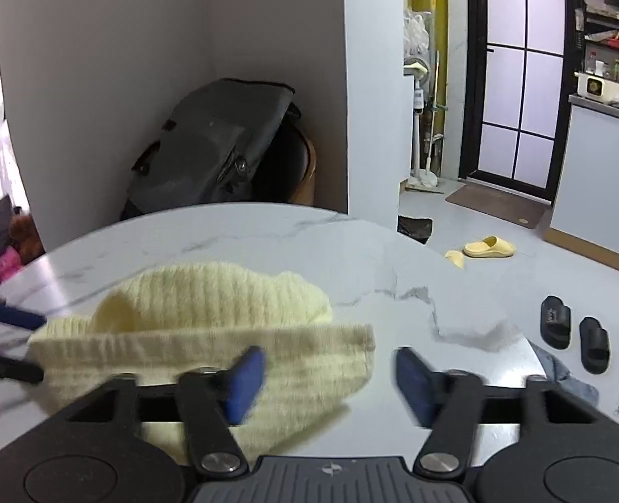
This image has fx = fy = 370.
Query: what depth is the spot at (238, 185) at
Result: The spot at (238, 185) sits about 73.9 cm away.
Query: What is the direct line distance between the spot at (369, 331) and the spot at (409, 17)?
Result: Roughly 225.9 cm in a straight line.
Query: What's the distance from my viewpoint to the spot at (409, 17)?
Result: I'd say 184.4 cm.
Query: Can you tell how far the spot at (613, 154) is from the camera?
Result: The spot at (613, 154) sits about 120.4 cm away.
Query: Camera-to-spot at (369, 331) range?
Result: Looks like 20.4 cm.
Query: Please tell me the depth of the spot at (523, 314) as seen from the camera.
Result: I'd estimate 124.8 cm.
